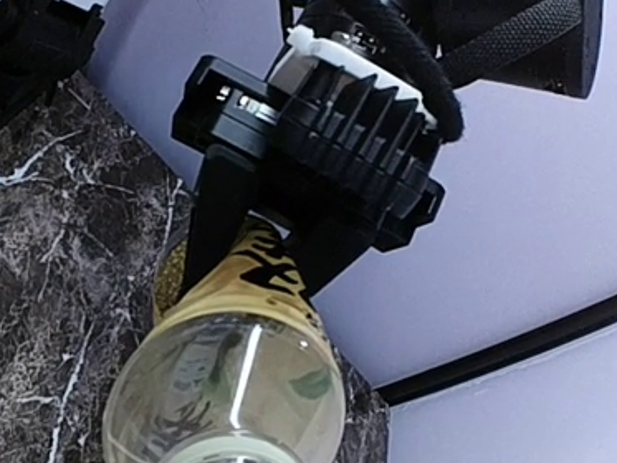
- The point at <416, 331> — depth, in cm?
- The depth is 86.9 cm.
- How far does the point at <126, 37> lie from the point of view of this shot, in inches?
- Roughly 24.6 in.
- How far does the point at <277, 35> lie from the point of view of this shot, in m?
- 0.618 m from the camera.
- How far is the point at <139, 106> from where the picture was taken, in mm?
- That's 680 mm.
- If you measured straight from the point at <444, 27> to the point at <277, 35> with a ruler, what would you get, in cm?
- That's roughly 44.3 cm.
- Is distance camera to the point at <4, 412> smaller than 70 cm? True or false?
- True.
